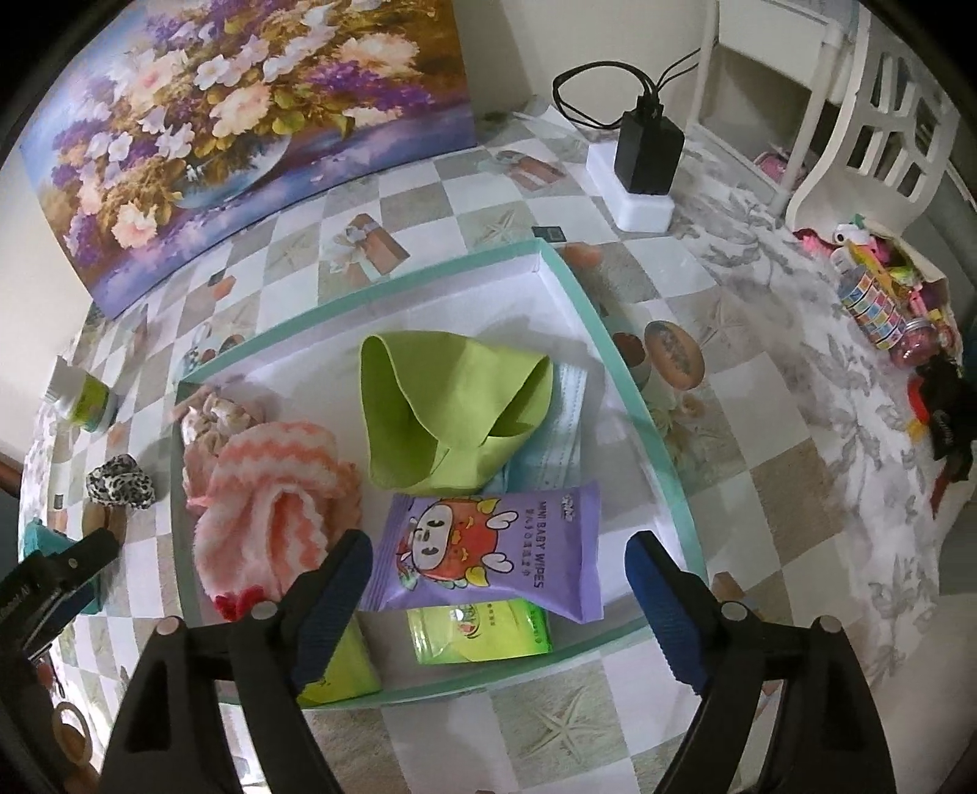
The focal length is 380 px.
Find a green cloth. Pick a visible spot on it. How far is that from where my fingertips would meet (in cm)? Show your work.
Where the fingertips would meet: pixel (498, 534), depth ≈ 12.9 cm
Green cloth: pixel (446, 403), depth ≈ 16.7 cm
Ahead = object depth - fingertip depth = 16.7 - 12.9 = 3.8 cm
Right of the fingertips ≈ -2.3 cm
Down from the fingertips ≈ -4.9 cm
Total distance = sqrt(ahead^2 + right^2 + down^2) = sqrt(3.8^2 + (-2.3)^2 + (-4.9)^2) = 6.6 cm
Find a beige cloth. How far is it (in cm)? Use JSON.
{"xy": [210, 418], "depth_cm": 20.3}
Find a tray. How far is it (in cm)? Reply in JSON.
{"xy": [634, 397], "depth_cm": 18.4}
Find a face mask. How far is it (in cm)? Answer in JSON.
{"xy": [560, 421], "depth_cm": 18.6}
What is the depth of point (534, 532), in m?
0.14
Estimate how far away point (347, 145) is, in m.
0.30
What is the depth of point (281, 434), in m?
0.16
